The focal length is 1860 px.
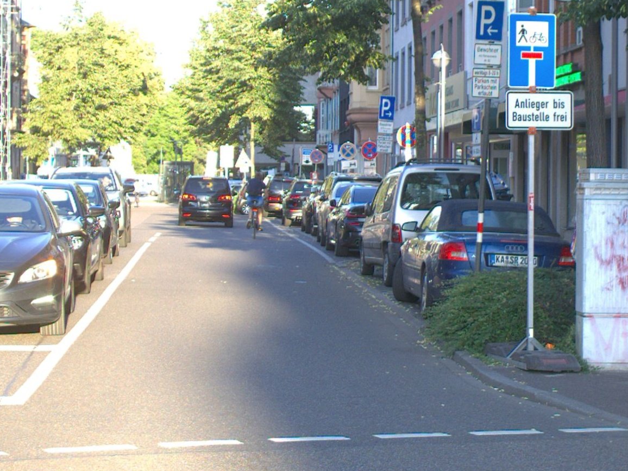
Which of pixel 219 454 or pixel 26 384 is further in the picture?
pixel 26 384

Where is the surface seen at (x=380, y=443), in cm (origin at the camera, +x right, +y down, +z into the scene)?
(39, 121, 1095)

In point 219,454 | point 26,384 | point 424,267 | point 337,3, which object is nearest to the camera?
point 219,454

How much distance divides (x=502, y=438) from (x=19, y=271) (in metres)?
7.04

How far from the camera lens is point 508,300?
55.4ft

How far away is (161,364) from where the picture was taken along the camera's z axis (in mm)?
14956

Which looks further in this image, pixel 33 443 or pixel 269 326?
pixel 269 326

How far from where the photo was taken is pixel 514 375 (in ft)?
48.2

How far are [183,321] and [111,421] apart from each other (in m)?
7.56

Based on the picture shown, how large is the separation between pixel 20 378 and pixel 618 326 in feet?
16.2

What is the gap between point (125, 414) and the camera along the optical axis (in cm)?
1170

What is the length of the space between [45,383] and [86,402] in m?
1.10

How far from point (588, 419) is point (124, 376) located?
3659 millimetres

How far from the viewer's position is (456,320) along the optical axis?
59.4 feet

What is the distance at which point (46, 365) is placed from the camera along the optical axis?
1460 centimetres

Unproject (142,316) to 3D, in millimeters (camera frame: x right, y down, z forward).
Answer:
(-1806, 852, 19599)

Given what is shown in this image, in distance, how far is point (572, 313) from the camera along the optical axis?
658 inches

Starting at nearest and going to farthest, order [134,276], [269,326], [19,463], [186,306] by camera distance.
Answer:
1. [19,463]
2. [269,326]
3. [186,306]
4. [134,276]

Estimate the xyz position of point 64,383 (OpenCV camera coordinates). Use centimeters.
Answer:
(-179, 106, 1340)

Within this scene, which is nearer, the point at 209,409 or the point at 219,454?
the point at 219,454

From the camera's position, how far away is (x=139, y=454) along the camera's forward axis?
10180mm

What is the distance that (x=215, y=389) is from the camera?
13326 mm

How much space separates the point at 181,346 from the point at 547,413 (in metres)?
4.82
